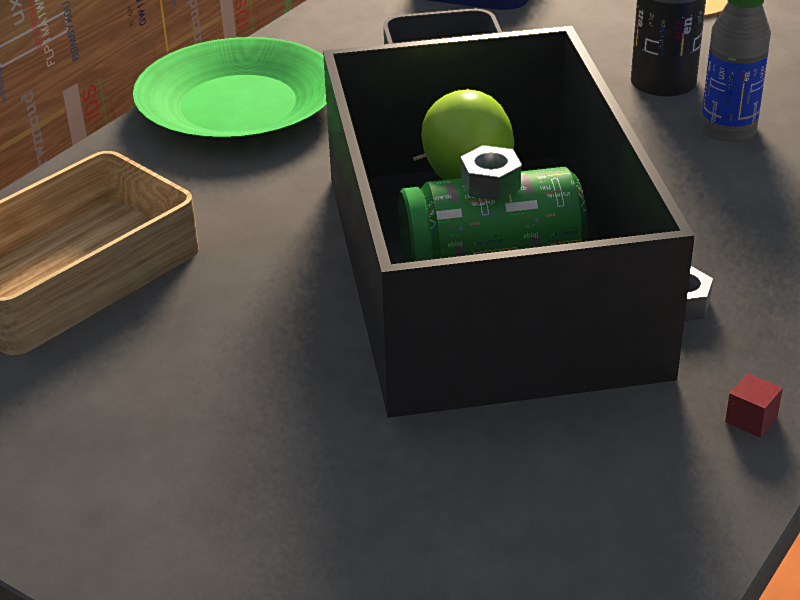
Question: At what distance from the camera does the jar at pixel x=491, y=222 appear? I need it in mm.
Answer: 1026 mm

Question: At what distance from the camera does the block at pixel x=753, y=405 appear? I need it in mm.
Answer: 916 mm

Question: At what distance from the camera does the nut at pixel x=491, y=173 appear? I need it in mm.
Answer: 1012 mm

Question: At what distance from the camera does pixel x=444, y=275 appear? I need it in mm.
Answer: 888 mm

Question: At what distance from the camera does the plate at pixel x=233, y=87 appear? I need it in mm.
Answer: 1312 mm

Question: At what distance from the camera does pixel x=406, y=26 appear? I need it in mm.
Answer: 1332 mm

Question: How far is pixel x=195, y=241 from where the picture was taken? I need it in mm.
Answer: 1102 mm

